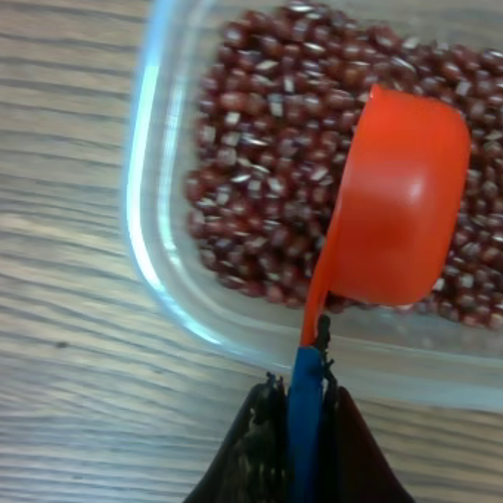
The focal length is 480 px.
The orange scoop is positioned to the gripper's right.
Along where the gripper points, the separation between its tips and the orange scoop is 3.8 cm.
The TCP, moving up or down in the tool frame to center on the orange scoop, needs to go 2.1 cm up.
